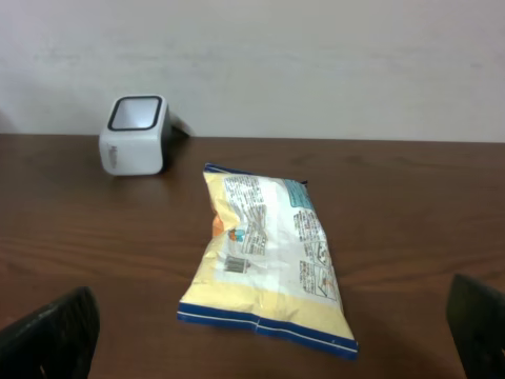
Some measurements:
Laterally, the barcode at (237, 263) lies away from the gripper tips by 2.3 cm to the left.
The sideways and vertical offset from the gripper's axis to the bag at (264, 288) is 0.1 cm to the left and 9.7 cm down.
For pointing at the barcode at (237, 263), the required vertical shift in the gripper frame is down.
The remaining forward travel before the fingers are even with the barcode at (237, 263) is 14.7 cm.
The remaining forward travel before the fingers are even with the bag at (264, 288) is 12.2 cm.
